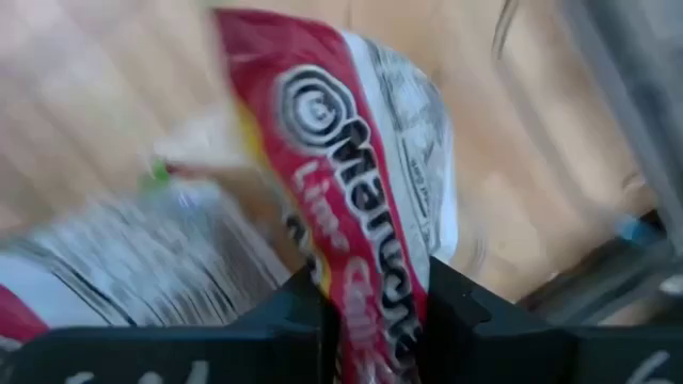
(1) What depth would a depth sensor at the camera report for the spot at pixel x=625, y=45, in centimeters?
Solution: Approx. 16.6 cm.
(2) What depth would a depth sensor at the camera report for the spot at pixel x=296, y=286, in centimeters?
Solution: Approx. 7.3 cm.
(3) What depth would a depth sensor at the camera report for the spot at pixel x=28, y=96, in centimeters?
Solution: Approx. 15.2 cm.
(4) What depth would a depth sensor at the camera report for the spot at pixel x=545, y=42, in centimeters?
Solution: Approx. 17.2 cm.
